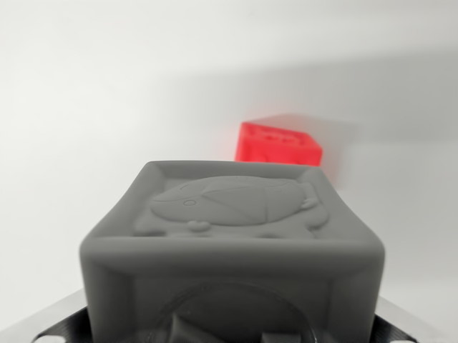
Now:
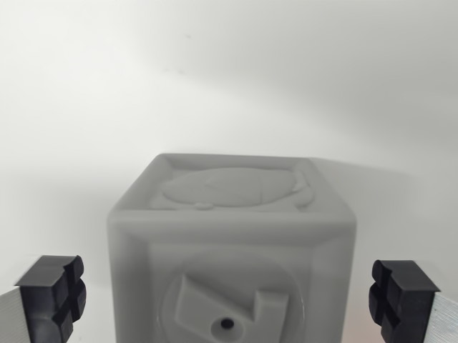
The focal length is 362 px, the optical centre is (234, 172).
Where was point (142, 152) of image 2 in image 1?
[72, 67]
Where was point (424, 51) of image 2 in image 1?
out of view
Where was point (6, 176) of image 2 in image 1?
[24, 105]
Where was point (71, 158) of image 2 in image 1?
[46, 84]
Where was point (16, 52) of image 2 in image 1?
[4, 47]
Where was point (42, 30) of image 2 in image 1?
[10, 33]
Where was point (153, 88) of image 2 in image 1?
[63, 35]
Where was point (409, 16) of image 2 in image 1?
out of view
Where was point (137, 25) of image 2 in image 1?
[44, 11]
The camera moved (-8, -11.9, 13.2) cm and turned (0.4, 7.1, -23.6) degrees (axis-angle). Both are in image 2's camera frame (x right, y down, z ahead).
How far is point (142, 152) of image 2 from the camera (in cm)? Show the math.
In image 1: (72, 67)
Lens distortion: small
Corrected for the turn = (72, 67) rotated by (-0.4, -7.1, 23.6) degrees = (77, -5)
Disparity in y = -5 − 152 = -157 px
Pixels from centre = -5 − 172 = -177 px
Depth = (focal length × move down − pixels from centre × move ahead) ÷ disparity = (362 × (-11.9) − (-177) × 13.2) ÷ (-157) = (-4307.8 − (-2336.4)) ÷ (-157) = -1971.4 ÷ (-157) = 12.6 cm
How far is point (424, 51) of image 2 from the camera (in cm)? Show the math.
In image 1: out of view, so can't triangulate
Depth by eye ≈ 11.9 cm
